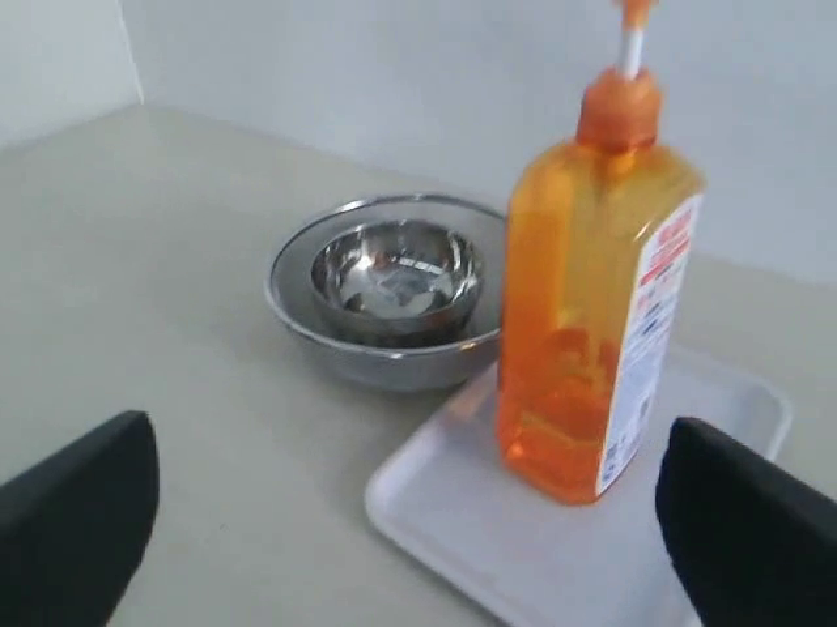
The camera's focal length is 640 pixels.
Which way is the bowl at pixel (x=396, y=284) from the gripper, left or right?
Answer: left
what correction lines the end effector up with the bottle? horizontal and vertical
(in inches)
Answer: right 3.4 in, up 0.1 in
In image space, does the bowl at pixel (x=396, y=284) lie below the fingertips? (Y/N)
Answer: N
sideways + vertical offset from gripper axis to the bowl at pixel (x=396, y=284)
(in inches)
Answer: left 0.5 in, down 4.5 in
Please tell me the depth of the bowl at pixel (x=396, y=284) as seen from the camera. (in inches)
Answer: about 21.2 in
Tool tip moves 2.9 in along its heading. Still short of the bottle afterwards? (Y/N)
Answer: Y
